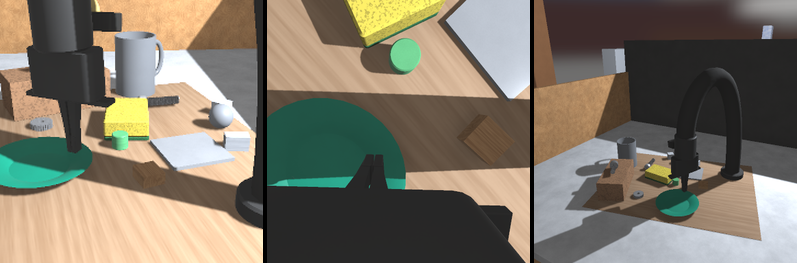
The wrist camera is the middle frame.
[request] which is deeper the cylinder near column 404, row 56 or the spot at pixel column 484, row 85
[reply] spot at pixel column 484, row 85
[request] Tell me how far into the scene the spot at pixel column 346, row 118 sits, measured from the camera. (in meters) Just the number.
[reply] 0.158
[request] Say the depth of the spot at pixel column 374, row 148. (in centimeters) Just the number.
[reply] 16.6
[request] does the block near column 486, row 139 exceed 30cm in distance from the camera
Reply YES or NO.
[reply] NO.
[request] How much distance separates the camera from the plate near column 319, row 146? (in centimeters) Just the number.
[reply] 16.8
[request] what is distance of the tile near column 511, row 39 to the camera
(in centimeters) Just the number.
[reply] 16.4
